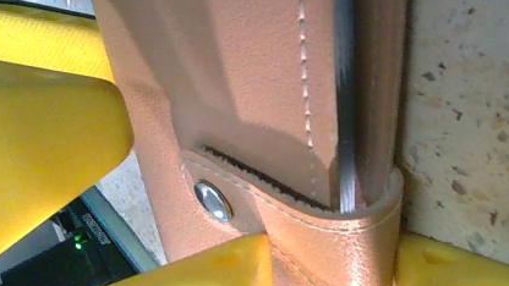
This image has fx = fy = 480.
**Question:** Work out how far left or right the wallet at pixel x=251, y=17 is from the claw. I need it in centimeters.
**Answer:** Left by 1.2 centimeters

